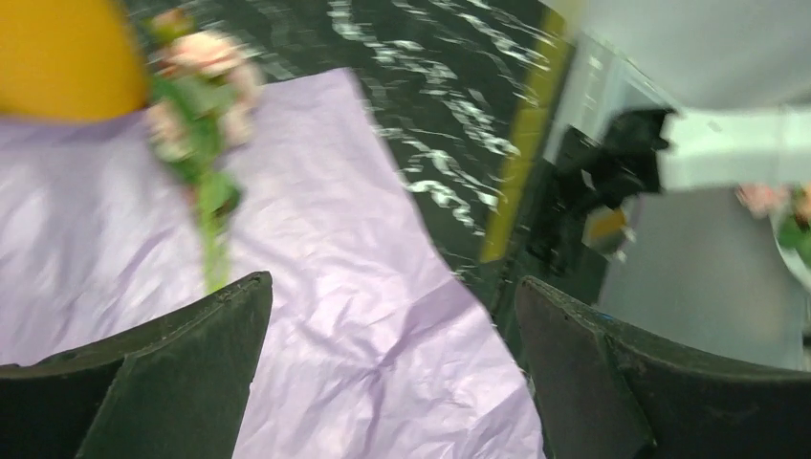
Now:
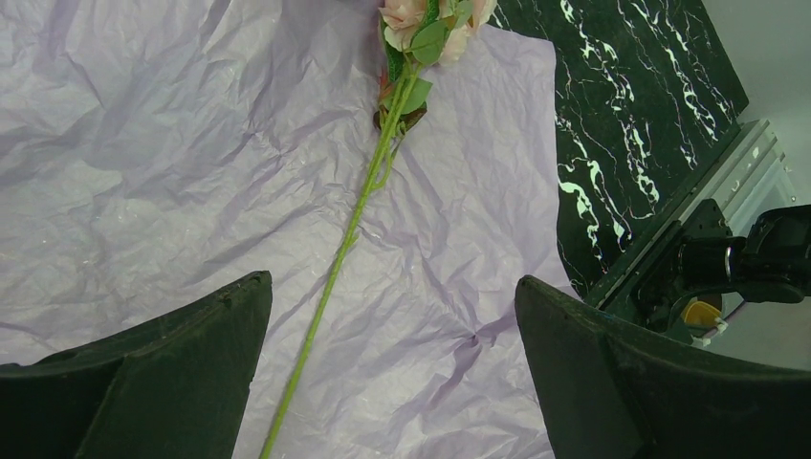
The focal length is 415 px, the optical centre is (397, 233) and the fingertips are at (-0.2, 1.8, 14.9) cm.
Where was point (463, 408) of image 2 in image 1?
[395, 440]
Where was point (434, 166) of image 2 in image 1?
[276, 235]
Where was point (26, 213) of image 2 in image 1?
out of view
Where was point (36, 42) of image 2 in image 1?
out of view
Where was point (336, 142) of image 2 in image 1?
[166, 264]
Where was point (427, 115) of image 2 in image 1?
[251, 192]
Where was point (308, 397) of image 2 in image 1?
out of view
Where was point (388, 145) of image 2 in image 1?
[215, 243]
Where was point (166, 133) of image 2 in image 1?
out of view
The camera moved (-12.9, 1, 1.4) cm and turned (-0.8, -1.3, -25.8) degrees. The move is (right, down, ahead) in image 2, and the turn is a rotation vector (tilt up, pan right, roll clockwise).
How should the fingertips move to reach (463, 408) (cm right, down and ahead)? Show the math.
Match in image 1: (395, 440)
Lens distortion: small
Without the rotation = (395, 440) rotated by (0.8, 1.3, 25.8) degrees = (316, 413)
Disparity in x = 316 - 463 = -147 px
Pixels from centre = 316 - 397 = -81 px
Depth = (focal length · move right - pixels from centre · move ahead) / disparity = (415 · (-12.9) - (-81) · 1.4) / (-147) = (-5353.5 - (-113.4)) / (-147) = -5240.1 / (-147) = 35.6 cm
Right of the camera = (x - centre x) · depth / focal length = (463 - 397) · 35.6 / 415 = 5.7 cm
Down from the camera = (y - centre y) · depth / focal length = (408 - 233) · 35.6 / 415 = 15.0 cm
Offset = (right, down, depth) - fingertips = (5.7, 15.0, 35.6) - (-0.2, 1.8, 14.9) = (5.9, 13.2, 20.7) cm
Would the fingertips close on that exact spot? no
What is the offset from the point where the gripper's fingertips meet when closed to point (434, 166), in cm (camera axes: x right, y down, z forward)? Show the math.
Match in image 1: (276, 235)
Lens distortion: small
Without the rotation = (276, 235) rotated by (0.8, 1.3, 25.8) degrees = (298, 179)
Disparity in x = 298 - 434 = -136 px
Pixels from centre = 298 - 397 = -99 px
Depth = (focal length · move right - pixels from centre · move ahead) / disparity = (415 · (-12.9) - (-99) · 1.4) / (-136) = (-5353.5 - (-138.6)) / (-136) = -5214.9 / (-136) = 38.3 cm
Right of the camera = (x - centre x) · depth / focal length = (434 - 397) · 38.3 / 415 = 3.4 cm
Down from the camera = (y - centre y) · depth / focal length = (166 - 233) · 38.3 / 415 = -6.2 cm
Offset = (right, down, depth) - fingertips = (3.4, -6.2, 38.3) - (-0.2, 1.8, 14.9) = (3.6, -8.0, 23.4) cm
Would the fingertips close on that exact spot? no
